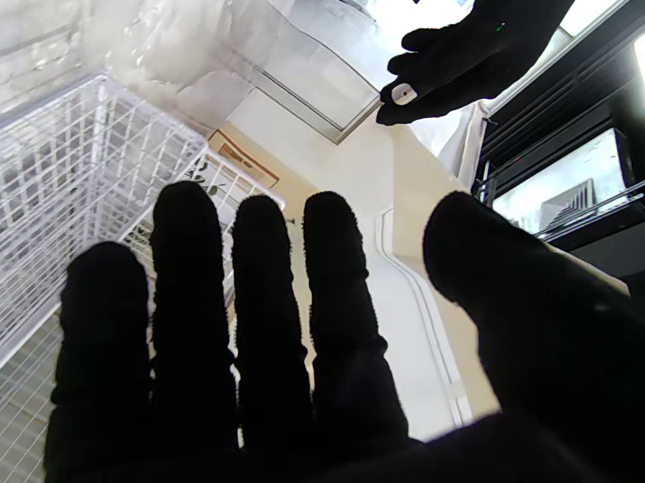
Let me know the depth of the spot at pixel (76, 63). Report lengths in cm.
Somewhere near 20.9 centimeters.
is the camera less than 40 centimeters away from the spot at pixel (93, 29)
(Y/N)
Y
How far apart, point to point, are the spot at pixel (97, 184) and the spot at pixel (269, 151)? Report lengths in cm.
My estimate is 53.0 centimeters.
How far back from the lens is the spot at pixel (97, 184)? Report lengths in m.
It's about 0.304 meters away.
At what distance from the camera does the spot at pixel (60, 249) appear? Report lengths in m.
Around 0.312 meters.
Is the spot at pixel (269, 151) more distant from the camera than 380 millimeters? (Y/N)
Y
